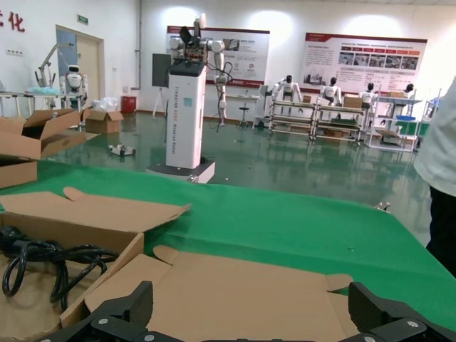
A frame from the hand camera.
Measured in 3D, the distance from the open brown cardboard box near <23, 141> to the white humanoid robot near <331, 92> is 650.4 cm.
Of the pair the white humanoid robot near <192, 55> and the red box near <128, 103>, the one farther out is the red box.
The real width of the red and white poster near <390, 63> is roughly 117.5 cm.
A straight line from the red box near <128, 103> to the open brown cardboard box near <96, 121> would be 184.6 cm long.
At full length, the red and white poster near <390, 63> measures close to 249.1 cm.
